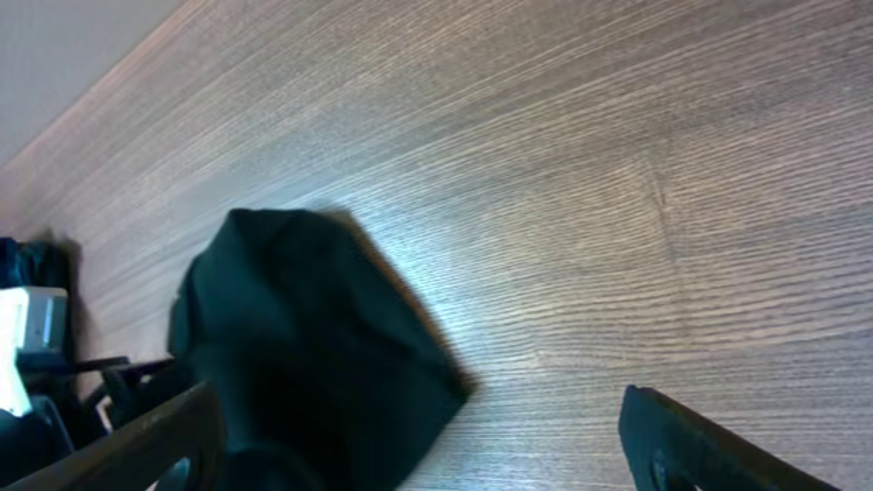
From the tips of the fingers, how far is it to the dark cloth seen at (298, 332)? Use centimetres. Format: JSON
Answer: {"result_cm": 23.3}
